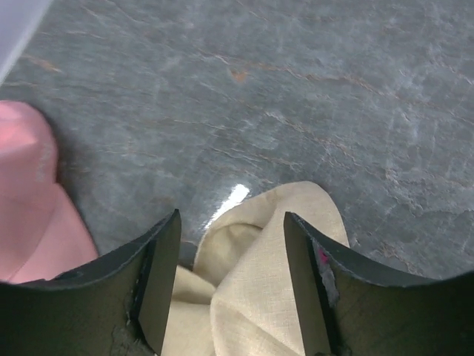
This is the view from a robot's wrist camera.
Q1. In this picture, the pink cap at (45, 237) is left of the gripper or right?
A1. That's left.

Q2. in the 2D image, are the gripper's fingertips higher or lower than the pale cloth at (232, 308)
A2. In the 2D image, the gripper's fingertips appear higher than the pale cloth at (232, 308).

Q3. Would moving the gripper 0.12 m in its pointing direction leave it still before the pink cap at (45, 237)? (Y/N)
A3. N

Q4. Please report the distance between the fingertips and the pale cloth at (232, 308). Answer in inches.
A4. The gap is 4.5 in.

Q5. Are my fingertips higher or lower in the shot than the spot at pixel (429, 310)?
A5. The fingertips are higher in the shot.

